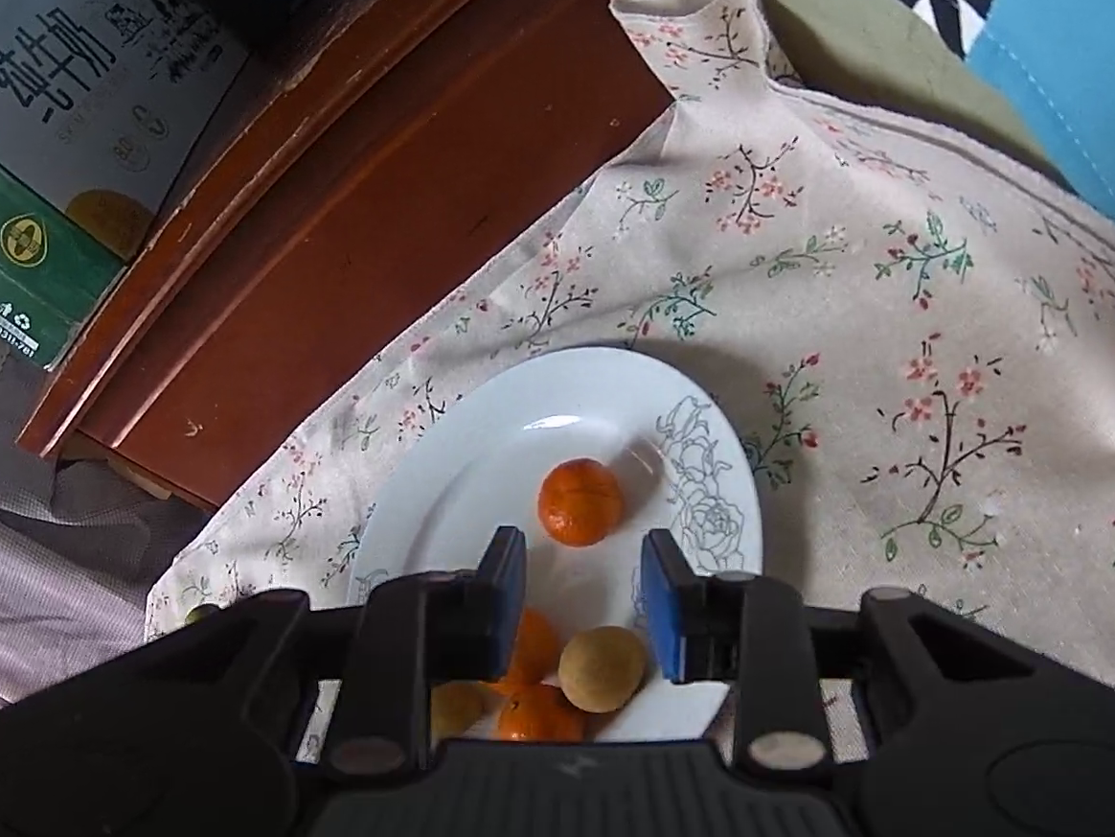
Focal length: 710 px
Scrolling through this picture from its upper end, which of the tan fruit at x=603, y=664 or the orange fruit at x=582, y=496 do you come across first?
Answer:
The orange fruit
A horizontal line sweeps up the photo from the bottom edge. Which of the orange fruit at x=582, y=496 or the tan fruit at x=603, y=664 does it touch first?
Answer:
The tan fruit
